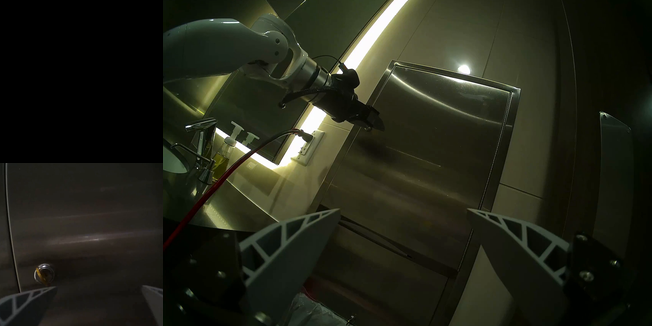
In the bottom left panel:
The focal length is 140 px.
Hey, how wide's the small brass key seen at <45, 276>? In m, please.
Approximately 0.020 metres.

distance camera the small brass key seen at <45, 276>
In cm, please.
Approximately 13.5 centimetres.

